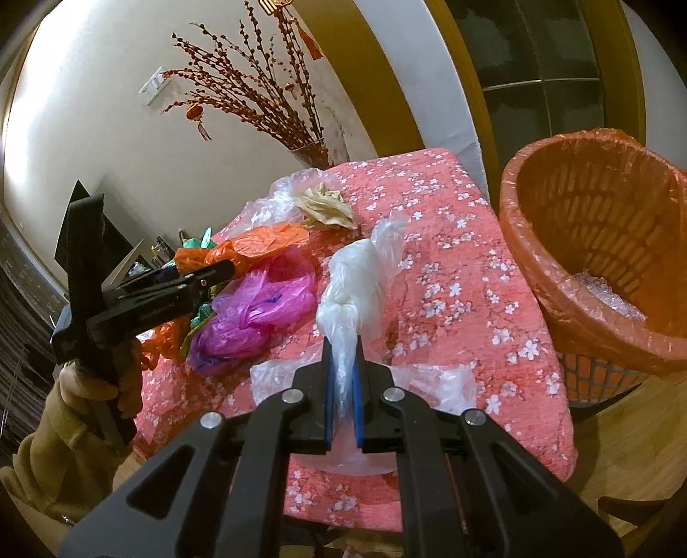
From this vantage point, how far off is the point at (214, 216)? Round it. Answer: The depth is 107 cm.
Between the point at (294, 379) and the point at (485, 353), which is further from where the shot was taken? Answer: My answer is the point at (485, 353).
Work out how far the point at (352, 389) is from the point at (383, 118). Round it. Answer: About 84 cm apart.
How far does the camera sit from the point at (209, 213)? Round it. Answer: About 106 cm.
